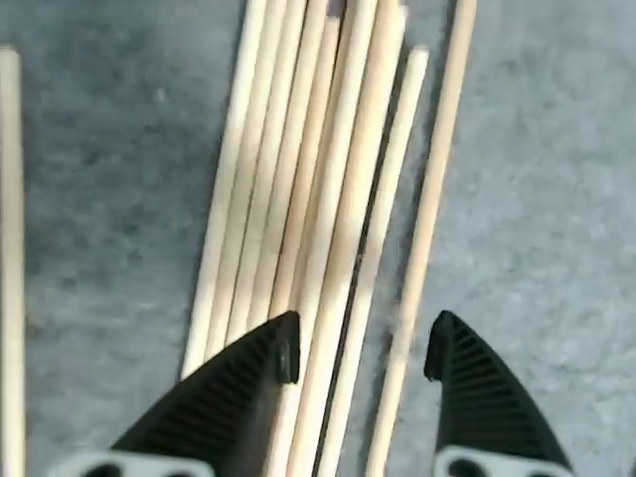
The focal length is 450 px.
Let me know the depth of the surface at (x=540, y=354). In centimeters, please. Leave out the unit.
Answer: 15.2
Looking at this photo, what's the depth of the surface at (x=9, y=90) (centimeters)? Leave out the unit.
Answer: 12.9
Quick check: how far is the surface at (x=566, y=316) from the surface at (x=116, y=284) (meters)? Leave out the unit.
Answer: 0.146
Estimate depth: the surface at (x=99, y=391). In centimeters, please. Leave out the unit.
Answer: 14.0
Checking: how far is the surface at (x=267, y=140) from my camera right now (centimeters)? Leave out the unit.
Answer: 13.6
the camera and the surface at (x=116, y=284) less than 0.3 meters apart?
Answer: Yes
